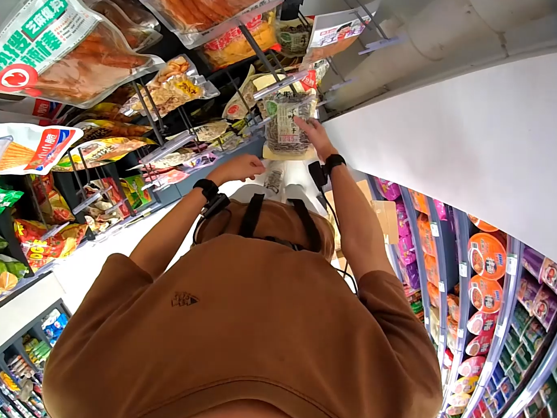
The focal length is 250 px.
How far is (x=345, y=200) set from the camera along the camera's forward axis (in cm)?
48.9

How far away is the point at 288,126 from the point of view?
2.159 feet

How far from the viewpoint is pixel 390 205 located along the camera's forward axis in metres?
1.132

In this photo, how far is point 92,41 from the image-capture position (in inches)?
5.97

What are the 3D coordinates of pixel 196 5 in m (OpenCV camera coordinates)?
(-0.076, -0.215, 0.188)

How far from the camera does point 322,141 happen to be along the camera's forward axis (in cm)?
61.6

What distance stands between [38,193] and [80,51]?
56.6cm

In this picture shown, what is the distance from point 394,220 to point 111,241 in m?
1.674

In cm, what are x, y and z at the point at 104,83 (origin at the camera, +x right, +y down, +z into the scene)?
(-21.8, -16.4, 23.4)

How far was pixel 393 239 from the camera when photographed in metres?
1.176

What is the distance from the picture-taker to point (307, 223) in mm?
598

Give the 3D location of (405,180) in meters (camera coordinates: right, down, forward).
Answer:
(0.378, -0.079, 0.668)

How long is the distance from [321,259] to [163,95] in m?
0.417

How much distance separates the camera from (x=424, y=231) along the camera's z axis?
3.444ft

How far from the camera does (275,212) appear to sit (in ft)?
1.883

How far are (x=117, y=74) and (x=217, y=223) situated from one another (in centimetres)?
36.7
